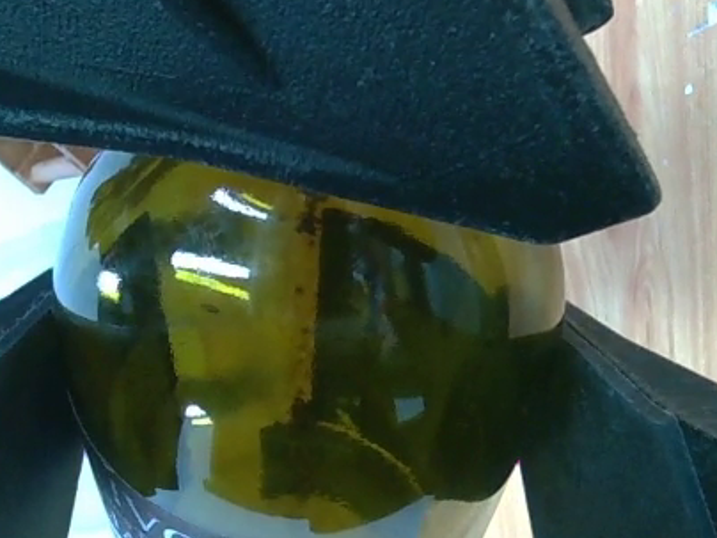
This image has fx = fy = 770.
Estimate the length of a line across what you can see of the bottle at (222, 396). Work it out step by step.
Physical size: about 6.5 cm
Endpoints: (64, 360), (513, 465)
Apparent size = sqrt((513 - 64)^2 + (465 - 360)^2) = 461 px
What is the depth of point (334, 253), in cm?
9.1
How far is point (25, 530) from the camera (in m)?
0.103
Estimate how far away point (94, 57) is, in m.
0.063
